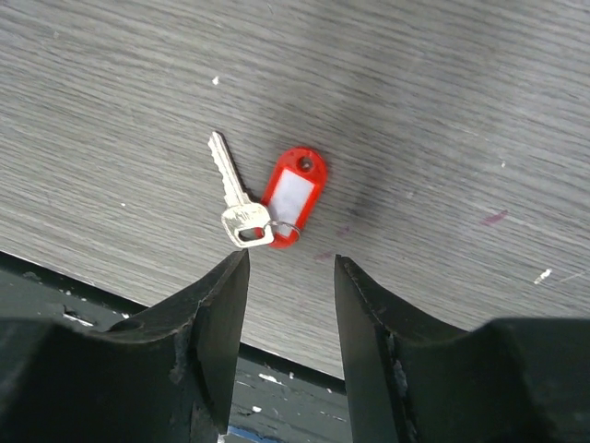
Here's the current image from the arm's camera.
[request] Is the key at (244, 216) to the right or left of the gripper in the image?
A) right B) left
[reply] B
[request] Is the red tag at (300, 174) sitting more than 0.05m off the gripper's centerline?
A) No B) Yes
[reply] A
